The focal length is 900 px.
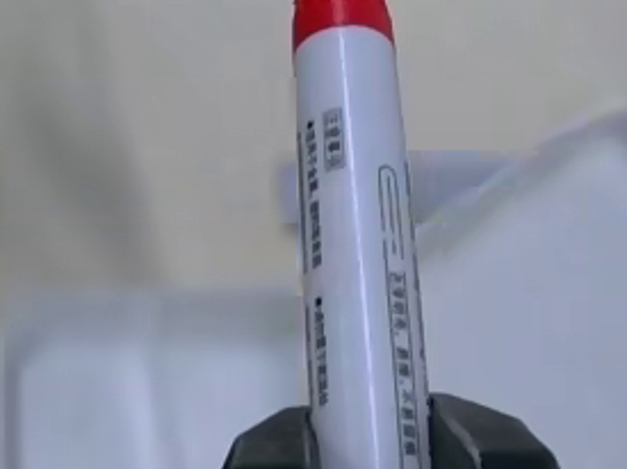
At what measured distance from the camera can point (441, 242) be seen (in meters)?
0.224

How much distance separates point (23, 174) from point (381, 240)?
181 millimetres

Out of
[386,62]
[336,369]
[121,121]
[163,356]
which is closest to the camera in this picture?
[336,369]

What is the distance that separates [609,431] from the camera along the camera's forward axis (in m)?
0.180

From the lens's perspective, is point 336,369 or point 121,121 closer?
point 336,369

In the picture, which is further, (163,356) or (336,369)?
(163,356)

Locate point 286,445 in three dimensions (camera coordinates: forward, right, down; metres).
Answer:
(0.086, -0.003, 0.020)

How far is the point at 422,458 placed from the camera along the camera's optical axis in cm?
9.0

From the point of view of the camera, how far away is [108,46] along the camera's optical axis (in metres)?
0.304

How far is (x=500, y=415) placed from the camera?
94mm

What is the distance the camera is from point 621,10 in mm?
418

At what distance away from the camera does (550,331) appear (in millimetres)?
196

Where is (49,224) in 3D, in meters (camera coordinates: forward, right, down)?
(0.248, -0.073, -0.003)

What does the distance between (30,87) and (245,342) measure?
11.4 cm

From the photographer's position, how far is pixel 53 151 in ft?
0.876

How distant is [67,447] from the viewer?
20.1 centimetres

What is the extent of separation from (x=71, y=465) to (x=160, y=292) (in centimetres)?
5.6

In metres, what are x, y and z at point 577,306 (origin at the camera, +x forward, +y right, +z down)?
(0.194, 0.057, 0.016)

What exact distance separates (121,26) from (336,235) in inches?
9.09

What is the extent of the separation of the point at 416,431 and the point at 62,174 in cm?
19.3

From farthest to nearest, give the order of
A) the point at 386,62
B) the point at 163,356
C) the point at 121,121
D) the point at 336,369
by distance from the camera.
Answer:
the point at 121,121
the point at 163,356
the point at 386,62
the point at 336,369

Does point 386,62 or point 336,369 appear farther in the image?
point 386,62
